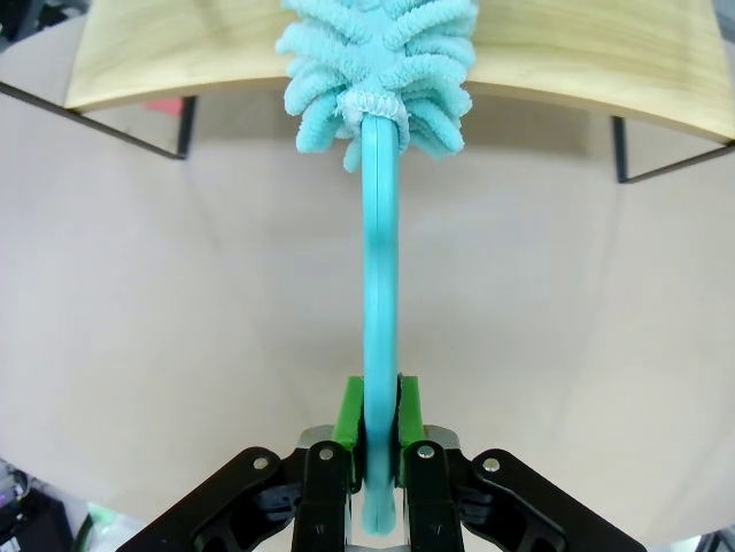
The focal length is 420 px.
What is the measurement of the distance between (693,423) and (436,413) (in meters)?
0.284

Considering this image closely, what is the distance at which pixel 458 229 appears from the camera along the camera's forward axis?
1.096ft

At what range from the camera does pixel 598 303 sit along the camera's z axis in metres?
0.329

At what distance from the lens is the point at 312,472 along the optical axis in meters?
0.097

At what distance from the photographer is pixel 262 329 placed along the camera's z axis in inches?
13.78

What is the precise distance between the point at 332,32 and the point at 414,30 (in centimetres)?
2.6

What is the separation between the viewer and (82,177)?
35.3cm

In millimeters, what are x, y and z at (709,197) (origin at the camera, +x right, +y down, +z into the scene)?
(337, -86, 314)

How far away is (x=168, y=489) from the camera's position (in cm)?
37.1

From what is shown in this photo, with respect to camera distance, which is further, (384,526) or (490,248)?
(490,248)

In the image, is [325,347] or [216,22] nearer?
[216,22]

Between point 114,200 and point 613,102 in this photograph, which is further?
point 114,200

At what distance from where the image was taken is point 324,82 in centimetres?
12.1

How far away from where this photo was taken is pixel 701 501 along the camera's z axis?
331mm

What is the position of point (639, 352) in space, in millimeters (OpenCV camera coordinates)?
(247, 64, 329)

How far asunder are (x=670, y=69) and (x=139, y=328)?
1.511ft

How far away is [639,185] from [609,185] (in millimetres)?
34

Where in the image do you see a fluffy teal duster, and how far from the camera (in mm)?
(379, 69), 119 mm
